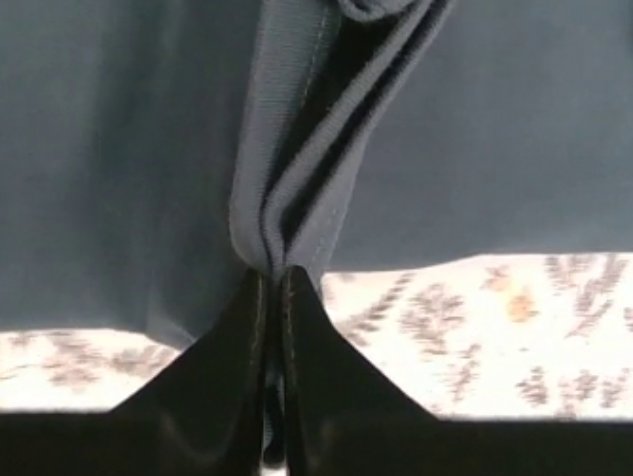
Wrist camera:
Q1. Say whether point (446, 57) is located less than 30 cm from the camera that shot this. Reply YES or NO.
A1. YES

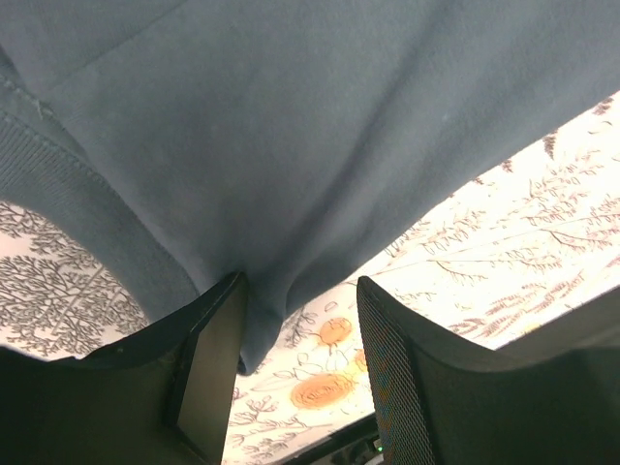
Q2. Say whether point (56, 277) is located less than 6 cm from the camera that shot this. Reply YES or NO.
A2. NO

